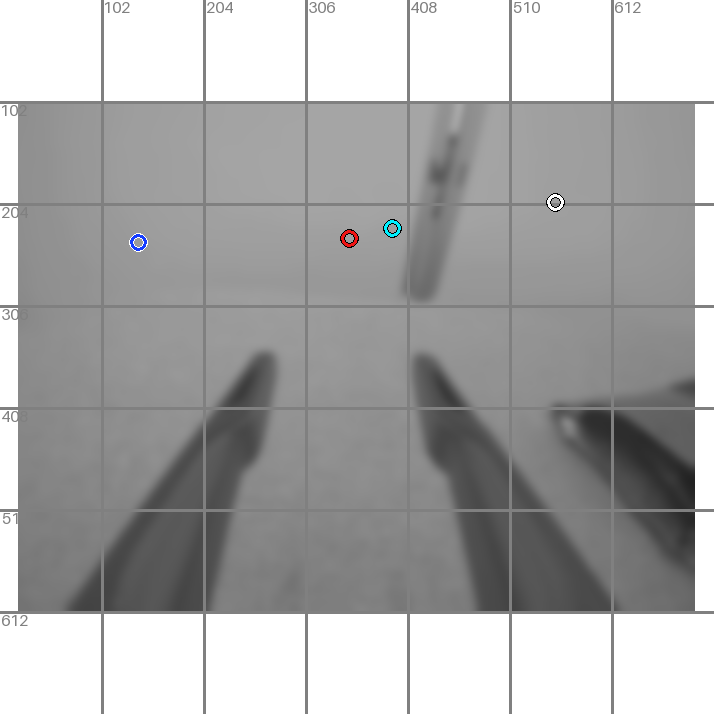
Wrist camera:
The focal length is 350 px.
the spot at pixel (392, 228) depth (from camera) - 66.4 cm
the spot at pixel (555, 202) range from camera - 65.1 cm
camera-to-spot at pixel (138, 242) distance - 65.0 cm
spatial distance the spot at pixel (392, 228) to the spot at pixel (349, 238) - 8.6 cm
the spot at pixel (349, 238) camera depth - 67.1 cm
